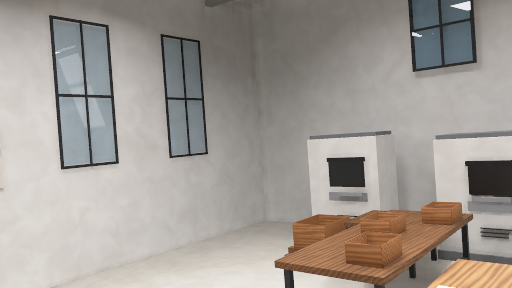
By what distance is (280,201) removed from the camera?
361.98 inches

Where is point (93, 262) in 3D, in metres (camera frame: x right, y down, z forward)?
(-2.342, 1.708, 6.352)

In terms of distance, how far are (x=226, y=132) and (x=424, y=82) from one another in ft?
12.173

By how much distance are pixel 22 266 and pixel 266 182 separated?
5017 mm

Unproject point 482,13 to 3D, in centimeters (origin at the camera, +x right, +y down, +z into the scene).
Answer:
(339.6, -195.7, 660.9)

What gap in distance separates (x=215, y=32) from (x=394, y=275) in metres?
6.323

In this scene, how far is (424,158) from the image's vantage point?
7.273 metres

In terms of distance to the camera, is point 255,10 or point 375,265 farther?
point 255,10

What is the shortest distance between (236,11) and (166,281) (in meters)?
5.617

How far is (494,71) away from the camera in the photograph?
6552 mm

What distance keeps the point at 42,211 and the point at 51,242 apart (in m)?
0.441

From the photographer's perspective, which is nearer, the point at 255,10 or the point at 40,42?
the point at 40,42

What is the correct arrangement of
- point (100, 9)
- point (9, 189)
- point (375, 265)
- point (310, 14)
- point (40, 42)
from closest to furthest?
point (375, 265) < point (9, 189) < point (40, 42) < point (100, 9) < point (310, 14)

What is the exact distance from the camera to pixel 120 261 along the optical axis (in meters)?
6.693

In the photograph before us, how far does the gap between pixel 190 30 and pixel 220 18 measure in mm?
895

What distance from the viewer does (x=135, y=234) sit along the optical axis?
692.0 centimetres

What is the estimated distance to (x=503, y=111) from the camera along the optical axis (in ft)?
21.350

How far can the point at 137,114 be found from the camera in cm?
704.8

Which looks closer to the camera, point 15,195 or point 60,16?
point 15,195

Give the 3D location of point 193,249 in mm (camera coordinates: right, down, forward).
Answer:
(-1048, 1768, 7387)

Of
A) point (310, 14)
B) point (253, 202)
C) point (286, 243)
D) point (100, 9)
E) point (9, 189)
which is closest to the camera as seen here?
point (9, 189)

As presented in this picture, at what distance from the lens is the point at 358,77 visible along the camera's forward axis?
26.019ft

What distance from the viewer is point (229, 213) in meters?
8.602
